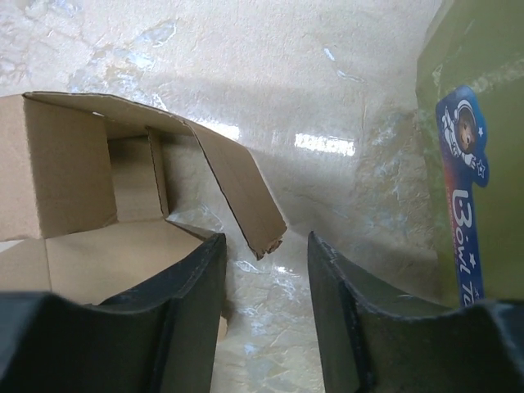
[request] distance from camera to the blue sticker (m)? Reply in plain English.
[reply] The estimated depth of the blue sticker from the camera is 0.107 m.
[request] Does the hand's line of travel pass the blue sticker at a distance of 0.04 m or less?
[reply] No.
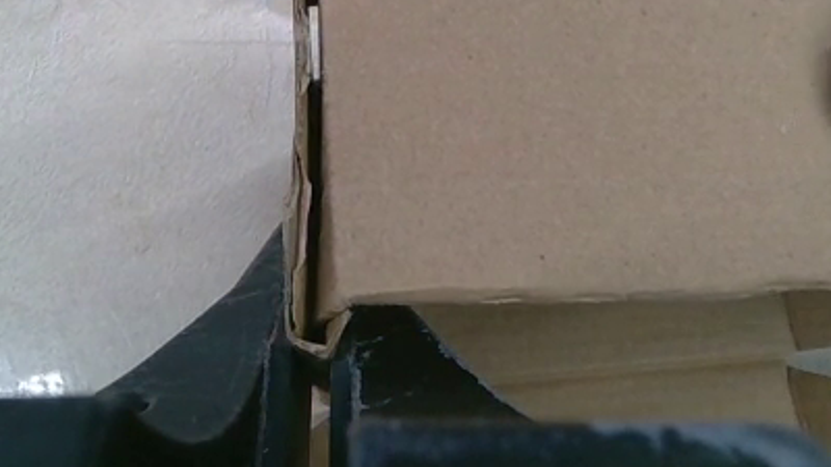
[request] distance from camera to the box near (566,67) (m)? Reply in plain English.
[reply] The estimated depth of the box from the camera is 0.097 m.
